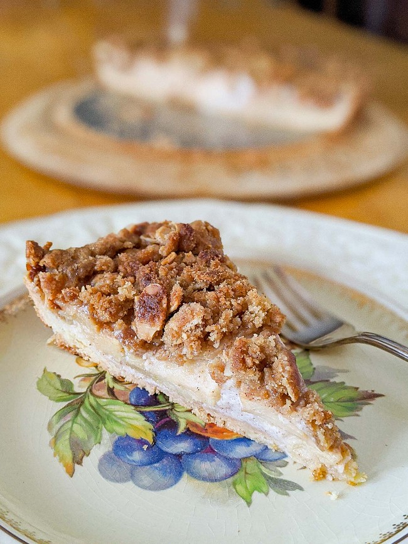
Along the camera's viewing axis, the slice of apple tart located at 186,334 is 246 millimeters out.
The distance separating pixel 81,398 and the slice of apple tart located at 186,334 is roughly 40 millimeters.
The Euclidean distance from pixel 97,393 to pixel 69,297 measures 30 millimeters.
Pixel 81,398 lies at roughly 261 millimeters from the camera.
